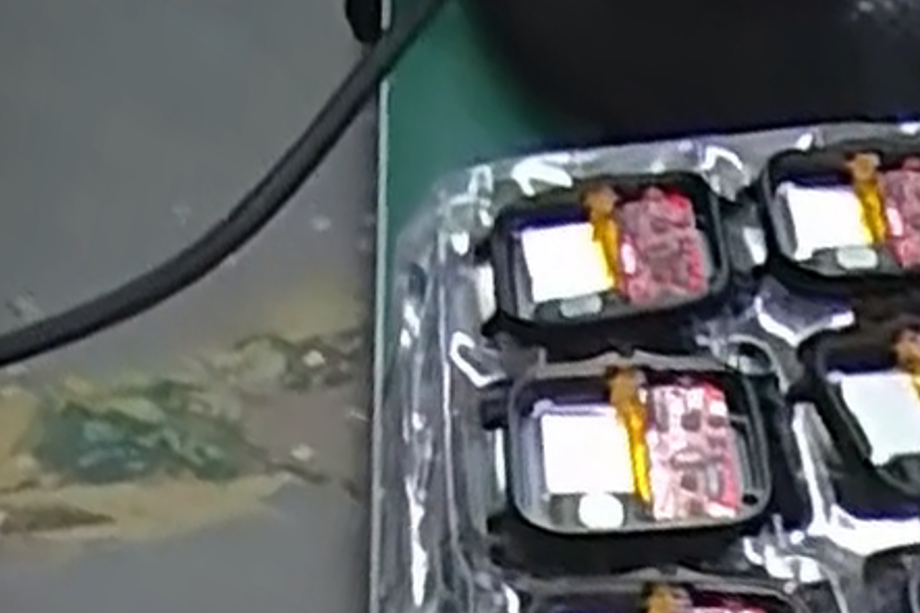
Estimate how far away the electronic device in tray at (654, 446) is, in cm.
26.4
